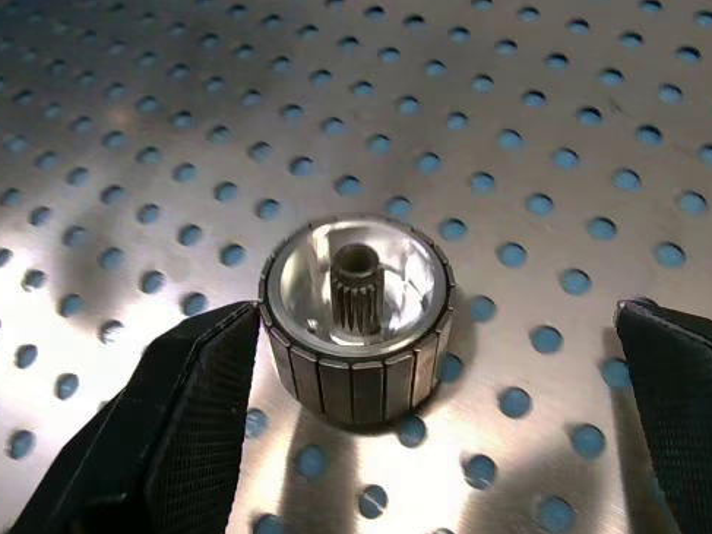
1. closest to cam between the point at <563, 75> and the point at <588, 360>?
point at <588, 360>
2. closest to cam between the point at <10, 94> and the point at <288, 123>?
point at <288, 123>
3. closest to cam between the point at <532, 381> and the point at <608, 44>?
point at <532, 381>
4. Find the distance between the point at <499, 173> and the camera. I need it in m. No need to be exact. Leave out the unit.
0.14
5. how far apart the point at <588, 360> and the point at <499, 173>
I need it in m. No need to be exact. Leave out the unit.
0.05
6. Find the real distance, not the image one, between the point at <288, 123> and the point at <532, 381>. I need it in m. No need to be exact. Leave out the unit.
0.09
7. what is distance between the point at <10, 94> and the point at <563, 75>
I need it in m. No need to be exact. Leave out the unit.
0.17
